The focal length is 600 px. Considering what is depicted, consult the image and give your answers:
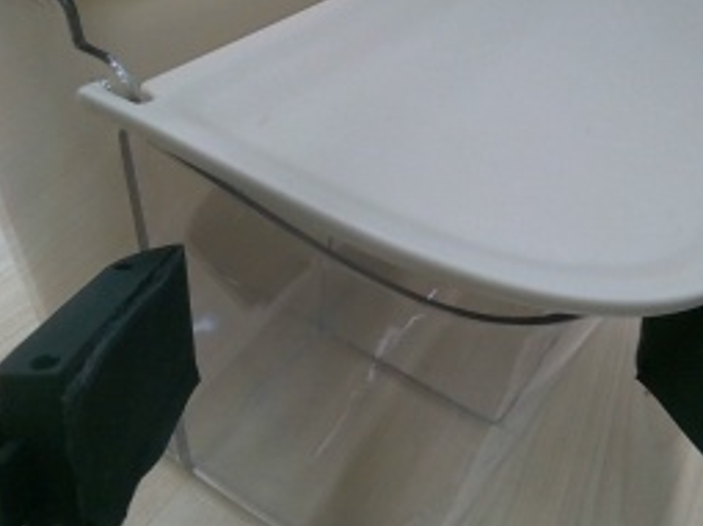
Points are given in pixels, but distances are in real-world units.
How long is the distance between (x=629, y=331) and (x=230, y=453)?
0.160 meters

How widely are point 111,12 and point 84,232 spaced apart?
46mm

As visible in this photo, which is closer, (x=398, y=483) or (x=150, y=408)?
(x=150, y=408)

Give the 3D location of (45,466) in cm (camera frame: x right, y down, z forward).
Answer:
(-3.3, 2.2, 6.5)

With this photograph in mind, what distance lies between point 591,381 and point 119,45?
19.3 centimetres

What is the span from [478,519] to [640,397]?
0.082 metres

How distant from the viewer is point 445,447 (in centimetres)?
19.2

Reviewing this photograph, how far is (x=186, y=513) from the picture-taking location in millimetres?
168

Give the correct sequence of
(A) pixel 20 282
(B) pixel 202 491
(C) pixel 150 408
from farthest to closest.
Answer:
(A) pixel 20 282, (B) pixel 202 491, (C) pixel 150 408

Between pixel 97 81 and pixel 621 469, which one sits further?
pixel 621 469

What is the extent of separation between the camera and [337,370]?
0.678ft

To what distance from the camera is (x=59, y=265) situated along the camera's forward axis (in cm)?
13.8

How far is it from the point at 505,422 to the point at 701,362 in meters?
0.126

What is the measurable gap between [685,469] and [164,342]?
0.607 ft

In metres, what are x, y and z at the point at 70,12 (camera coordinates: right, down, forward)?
(-0.038, -0.034, 0.080)

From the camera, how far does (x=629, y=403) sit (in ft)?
0.698

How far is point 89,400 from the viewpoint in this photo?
6.8 centimetres

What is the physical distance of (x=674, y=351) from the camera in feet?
0.285

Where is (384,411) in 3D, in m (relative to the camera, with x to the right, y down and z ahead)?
(0.011, 0.049, 0.198)

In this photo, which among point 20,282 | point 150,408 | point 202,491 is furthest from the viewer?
point 20,282

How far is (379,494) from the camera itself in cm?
17.9

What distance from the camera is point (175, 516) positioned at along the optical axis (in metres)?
0.167

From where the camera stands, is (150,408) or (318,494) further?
(318,494)
